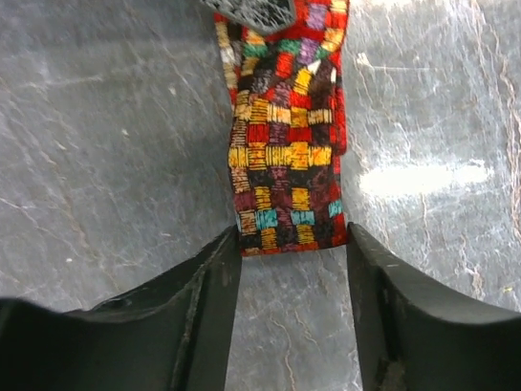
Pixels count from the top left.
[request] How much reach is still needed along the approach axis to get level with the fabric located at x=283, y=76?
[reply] Counting only the direction the gripper points, the fabric located at x=283, y=76 is ahead of the jaw tips by 0.025 meters.
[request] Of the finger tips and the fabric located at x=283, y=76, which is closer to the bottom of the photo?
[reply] The finger tips are nearer the bottom of the photo than the fabric located at x=283, y=76.
